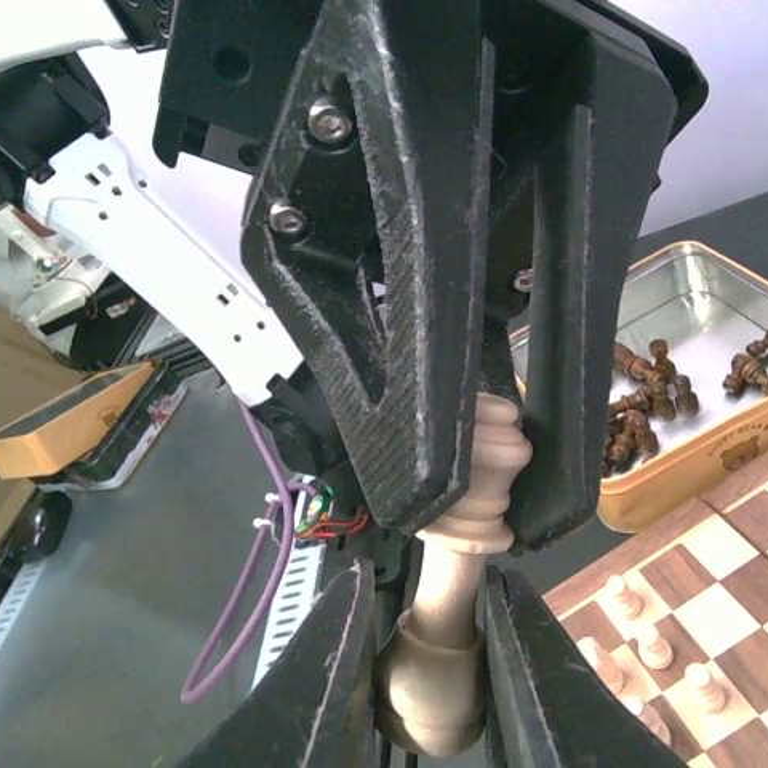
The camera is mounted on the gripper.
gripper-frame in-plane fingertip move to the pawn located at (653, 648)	0.120m right, 0.191m down
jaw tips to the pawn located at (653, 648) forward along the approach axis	0.161m
